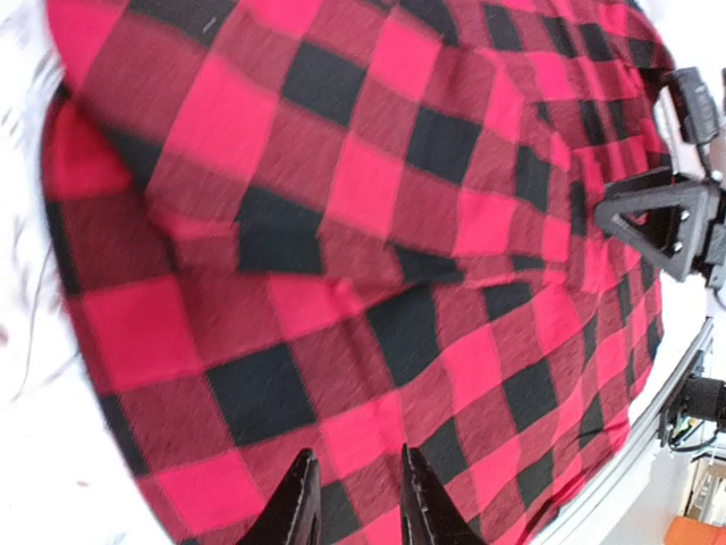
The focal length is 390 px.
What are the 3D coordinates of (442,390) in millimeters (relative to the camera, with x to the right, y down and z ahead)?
(44, 64, 193)

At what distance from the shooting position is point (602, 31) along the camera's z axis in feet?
0.96

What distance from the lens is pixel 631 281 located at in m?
0.30

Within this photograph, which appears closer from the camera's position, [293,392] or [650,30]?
[293,392]

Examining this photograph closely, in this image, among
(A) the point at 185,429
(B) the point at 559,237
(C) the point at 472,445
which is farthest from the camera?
(B) the point at 559,237

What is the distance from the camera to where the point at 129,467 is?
0.426ft

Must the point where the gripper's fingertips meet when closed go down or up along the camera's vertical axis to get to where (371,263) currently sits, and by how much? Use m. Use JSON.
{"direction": "up", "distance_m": 0.053}

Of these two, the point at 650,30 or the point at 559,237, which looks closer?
the point at 559,237

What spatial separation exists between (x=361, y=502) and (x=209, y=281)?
5.32 inches

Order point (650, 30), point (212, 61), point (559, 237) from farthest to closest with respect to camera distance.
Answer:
point (650, 30)
point (559, 237)
point (212, 61)

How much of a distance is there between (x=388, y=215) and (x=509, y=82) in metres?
0.13

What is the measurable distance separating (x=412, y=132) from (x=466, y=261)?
0.238ft

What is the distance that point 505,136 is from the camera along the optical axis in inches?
8.35

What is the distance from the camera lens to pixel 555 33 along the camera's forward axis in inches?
10.22

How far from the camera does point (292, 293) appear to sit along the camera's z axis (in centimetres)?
16.1

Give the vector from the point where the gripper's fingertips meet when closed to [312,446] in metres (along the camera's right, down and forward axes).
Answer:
(-0.021, 0.029, 0.068)

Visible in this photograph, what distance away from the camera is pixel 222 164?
4.92 inches

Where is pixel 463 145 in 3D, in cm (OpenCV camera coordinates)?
(5.7, -6.7, 20.1)

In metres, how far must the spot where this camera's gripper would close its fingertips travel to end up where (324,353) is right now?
0.07

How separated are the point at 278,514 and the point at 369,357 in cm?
11.0

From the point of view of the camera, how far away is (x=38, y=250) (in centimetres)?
11.6

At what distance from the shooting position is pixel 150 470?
0.13 meters

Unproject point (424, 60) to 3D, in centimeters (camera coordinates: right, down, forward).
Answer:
(3.6, -11.2, 18.8)

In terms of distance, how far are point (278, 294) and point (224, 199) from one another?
0.159ft

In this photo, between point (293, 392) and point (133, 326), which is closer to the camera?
point (133, 326)

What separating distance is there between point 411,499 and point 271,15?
0.593 ft

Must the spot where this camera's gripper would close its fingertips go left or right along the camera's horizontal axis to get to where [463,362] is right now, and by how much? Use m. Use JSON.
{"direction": "right", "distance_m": 0.057}
